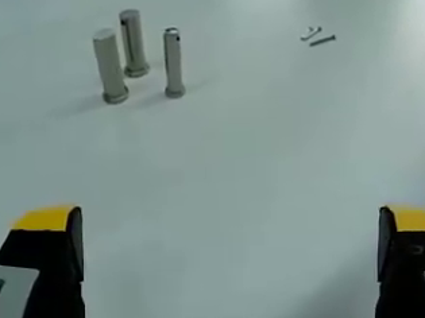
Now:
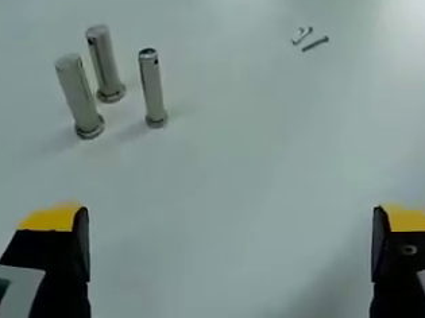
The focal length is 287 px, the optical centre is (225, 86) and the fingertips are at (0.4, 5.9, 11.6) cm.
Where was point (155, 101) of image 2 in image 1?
[175, 74]
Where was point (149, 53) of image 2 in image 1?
[172, 30]
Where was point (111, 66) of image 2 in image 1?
[139, 45]
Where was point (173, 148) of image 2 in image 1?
[187, 115]
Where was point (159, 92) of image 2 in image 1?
[179, 68]
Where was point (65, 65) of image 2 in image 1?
[101, 36]
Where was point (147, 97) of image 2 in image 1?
[168, 71]
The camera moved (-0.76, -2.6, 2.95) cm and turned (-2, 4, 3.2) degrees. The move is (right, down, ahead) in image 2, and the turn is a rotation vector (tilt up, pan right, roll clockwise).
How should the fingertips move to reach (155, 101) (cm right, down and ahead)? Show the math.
Same point in image 1: (175, 74)
Lens distortion: small
Corrected for the turn = (175, 74) rotated by (2, -4, -3.2) degrees = (153, 67)
Parallax in y = 67 - 101 = -34 px
Pixels from centre = 67 - 86 = -19 px
Depth = (focal length * move down - pixels from centre * move ahead) / parallax = (287 * (-2.6) - (-19) * 2.95) / (-34) = (-746.2 - (-56.05)) / (-34) = -690.15 / (-34) = 20.3 cm
Right of the camera = (x - centre x) * depth / focal length = (155 - 225) * 20.3 / 287 = -5.0 cm
Down from the camera = (y - centre y) * depth / focal length = (101 - 86) * 20.3 / 287 = 1.1 cm
Offset = (right, down, depth) - fingertips = (-5.0, 1.1, 20.3) - (0.4, 5.9, 11.6) = (-5.4, -4.8, 8.7) cm
Is that point where the fingertips would close? no
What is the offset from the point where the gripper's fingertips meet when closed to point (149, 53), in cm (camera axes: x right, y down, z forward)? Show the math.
Same point in image 1: (172, 30)
Lens distortion: small
Corrected for the turn = (172, 30) rotated by (2, -4, -3.2) degrees = (147, 22)
Parallax in y = 22 - 53 = -31 px
Pixels from centre = 22 - 86 = -64 px
Depth = (focal length * move down - pixels from centre * move ahead) / parallax = (287 * (-2.6) - (-64) * 2.95) / (-31) = (-746.2 - (-188.8)) / (-31) = -557.4 / (-31) = 18.0 cm
Right of the camera ≈ -4.9 cm
Down from the camera ≈ -2.2 cm
Offset = (right, down, depth) - fingertips = (-4.9, -2.2, 18.0) - (0.4, 5.9, 11.6) = (-5.3, -8.1, 6.4) cm
Is that point where the fingertips would close? no
